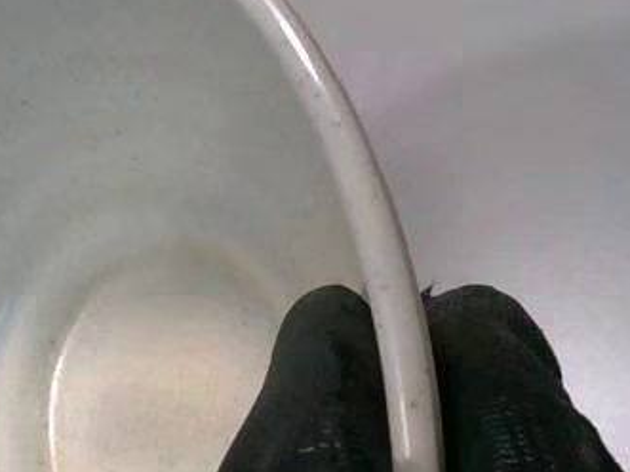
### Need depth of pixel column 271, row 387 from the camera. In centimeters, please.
7.1 cm

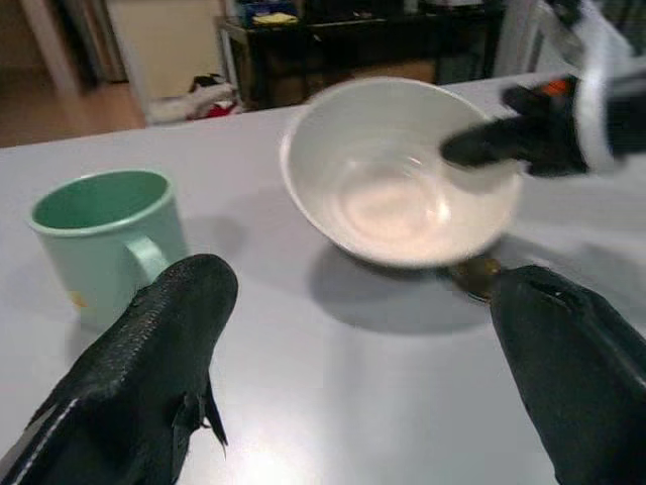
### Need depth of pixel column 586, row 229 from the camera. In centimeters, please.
32.9 cm

